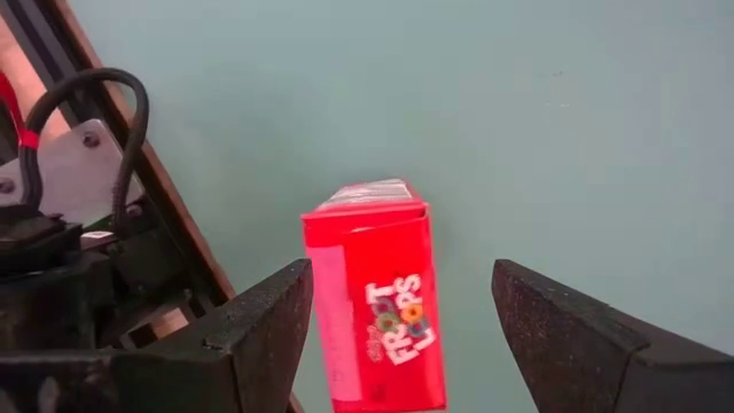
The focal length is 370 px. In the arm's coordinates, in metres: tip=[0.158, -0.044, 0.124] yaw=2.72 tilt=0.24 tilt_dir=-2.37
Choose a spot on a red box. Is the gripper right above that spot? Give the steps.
Red box: pixel (368, 228)
Where the gripper would land: (399, 266)
Offset right in the picture: about -0.010 m
Offset up in the picture: about 0.012 m
Picture right, in the arm's axes = (cos(yaw), sin(yaw)) = (cos(2.72), sin(2.72)) = (-0.912, 0.409)
Picture up, in the arm's axes = (-sin(yaw), cos(yaw)) = (-0.409, -0.912)
Move = offset right * picture right + offset up * picture up = -0.010 * (-0.912, 0.409) + 0.012 * (-0.409, -0.912) = (0.004, -0.015) m
New position = tip + move = (0.158, -0.044) + (0.004, -0.015) = (0.162, -0.059) m
Length of the move = sqrt(0.004^2 + (-0.015)^2) = 0.016 m
Lined up (within 0.02 m)? 0.016 < 0.02, so yes
